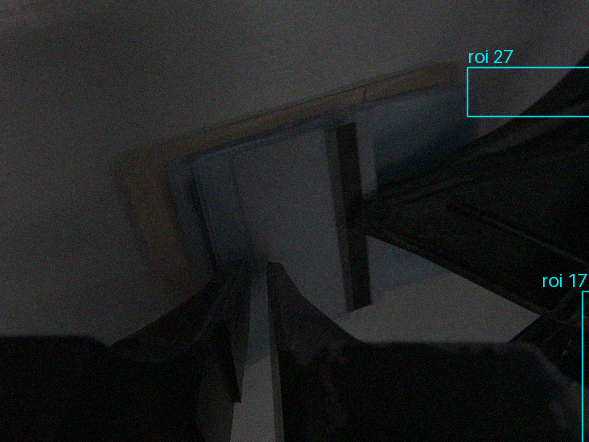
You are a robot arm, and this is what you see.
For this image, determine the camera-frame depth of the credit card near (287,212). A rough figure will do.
~16 cm
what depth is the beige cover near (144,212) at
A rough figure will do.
~13 cm
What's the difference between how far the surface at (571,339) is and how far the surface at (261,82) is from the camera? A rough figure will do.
~22 cm
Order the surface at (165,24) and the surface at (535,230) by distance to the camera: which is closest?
The surface at (165,24)
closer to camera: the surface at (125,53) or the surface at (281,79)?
The surface at (125,53)
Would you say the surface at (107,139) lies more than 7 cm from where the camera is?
Yes
